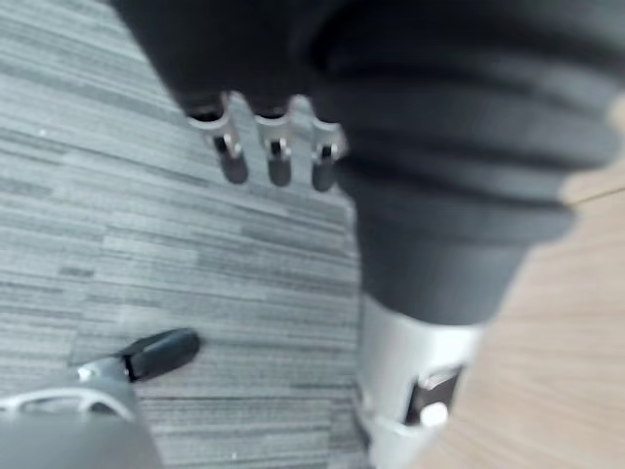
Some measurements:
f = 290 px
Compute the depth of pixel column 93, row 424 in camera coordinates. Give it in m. 0.206 meters
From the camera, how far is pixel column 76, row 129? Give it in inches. 20.6 inches
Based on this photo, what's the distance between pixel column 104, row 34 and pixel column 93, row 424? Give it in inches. 27.3 inches
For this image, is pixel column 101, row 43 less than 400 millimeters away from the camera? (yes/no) no
